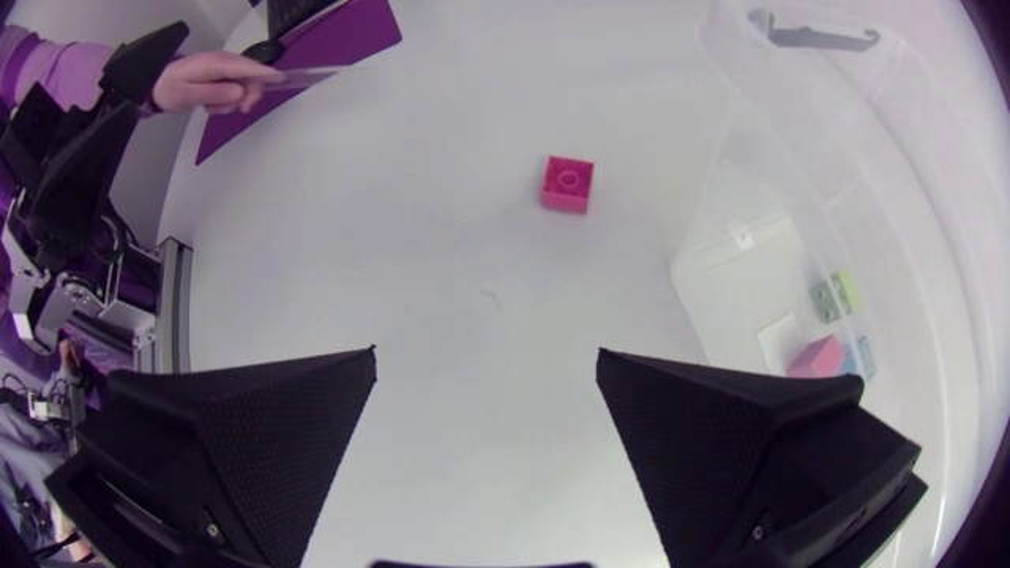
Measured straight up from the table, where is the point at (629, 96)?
0.000 meters

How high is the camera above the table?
0.222 meters

